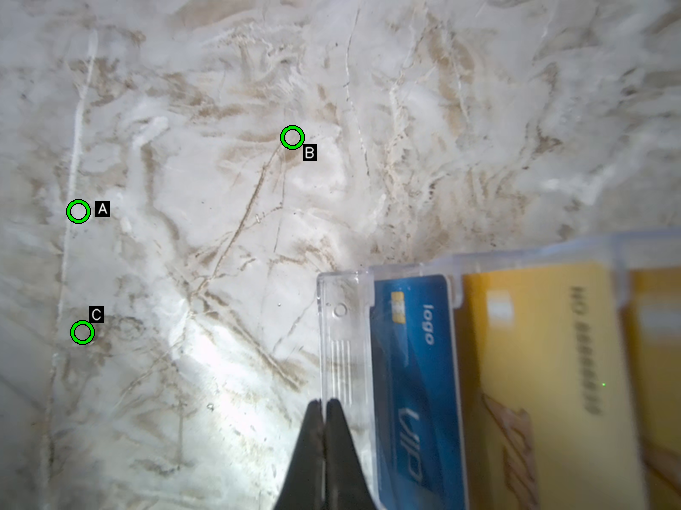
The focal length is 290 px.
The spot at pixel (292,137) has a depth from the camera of 17.5 cm.
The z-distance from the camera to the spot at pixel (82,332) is 18.0 cm.
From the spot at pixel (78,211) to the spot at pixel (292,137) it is 15.9 cm.
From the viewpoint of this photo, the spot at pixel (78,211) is 19.0 cm away.
